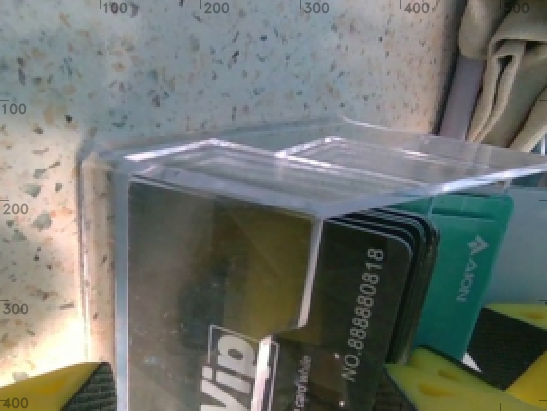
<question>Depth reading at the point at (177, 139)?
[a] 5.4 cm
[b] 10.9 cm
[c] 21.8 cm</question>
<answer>[b]</answer>
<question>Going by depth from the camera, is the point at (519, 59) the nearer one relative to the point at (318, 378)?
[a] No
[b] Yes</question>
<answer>[a]</answer>
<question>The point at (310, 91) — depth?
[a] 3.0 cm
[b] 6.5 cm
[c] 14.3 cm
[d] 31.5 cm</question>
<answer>[c]</answer>
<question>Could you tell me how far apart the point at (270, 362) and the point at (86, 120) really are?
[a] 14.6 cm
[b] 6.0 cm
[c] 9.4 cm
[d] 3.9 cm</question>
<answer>[b]</answer>
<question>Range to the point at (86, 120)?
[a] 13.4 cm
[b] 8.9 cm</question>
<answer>[b]</answer>
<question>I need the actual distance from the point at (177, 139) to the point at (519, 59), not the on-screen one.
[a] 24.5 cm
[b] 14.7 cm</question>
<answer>[b]</answer>
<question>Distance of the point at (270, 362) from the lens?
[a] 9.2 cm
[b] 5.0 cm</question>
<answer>[a]</answer>
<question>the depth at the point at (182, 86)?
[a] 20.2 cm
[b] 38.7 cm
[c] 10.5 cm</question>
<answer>[c]</answer>
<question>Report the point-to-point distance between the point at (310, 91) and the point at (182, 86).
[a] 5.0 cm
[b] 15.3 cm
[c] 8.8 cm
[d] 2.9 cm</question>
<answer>[a]</answer>
